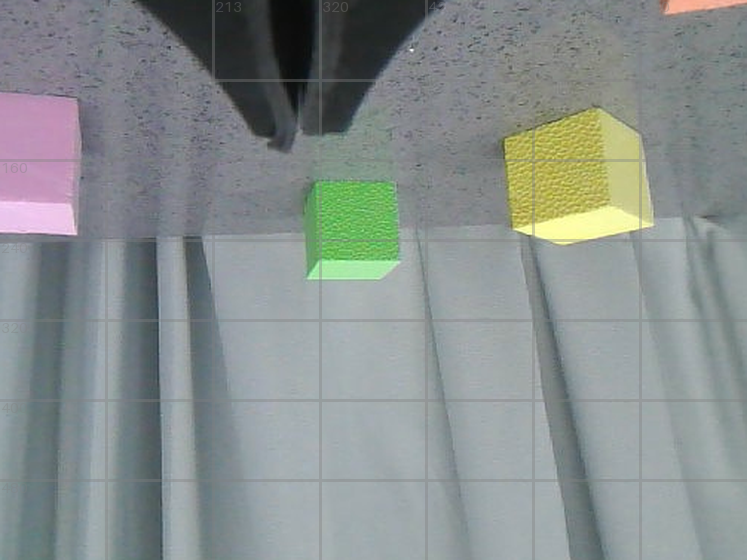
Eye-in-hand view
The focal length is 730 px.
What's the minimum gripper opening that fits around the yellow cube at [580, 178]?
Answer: ~8.7 centimetres.
